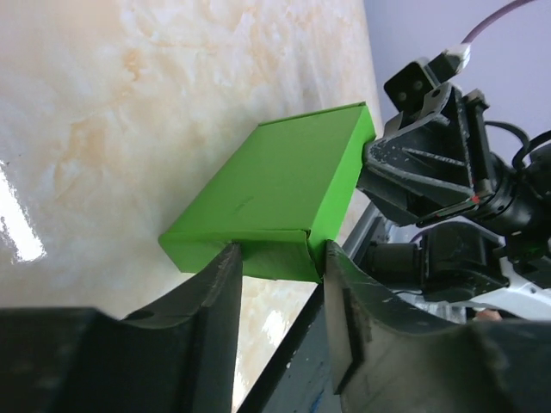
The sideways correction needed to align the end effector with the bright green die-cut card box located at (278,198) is 0.2 cm left.
